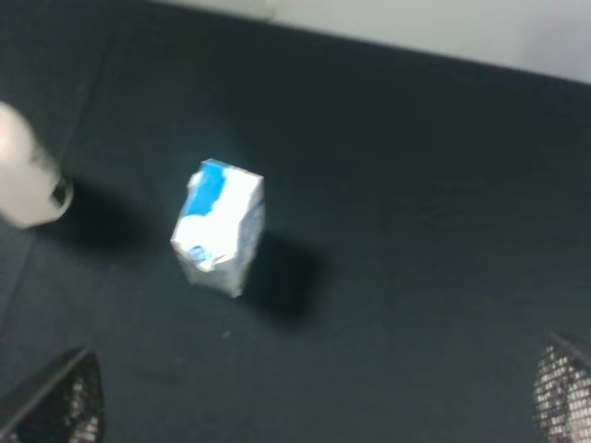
Relative to the camera, the surface at (490,74) sits at a depth of 58.5 cm.
Measured in 3D, the distance from the surface at (209,144) to the surface at (313,310) is 18.1 cm.
The actual distance between the surface at (490,74) and the surface at (145,206) is close to 37.1 cm.
The estimated depth of the surface at (209,144) from the camera is 52.1 cm.
The z-distance from the camera to the surface at (145,206) is 49.2 cm.
Of the two, the surface at (428,337) and the surface at (518,149), the farther is the surface at (518,149).
Measured from the camera, the surface at (313,310) is 47.1 cm away.
The surface at (450,308) lies at roughly 48.4 cm from the camera.
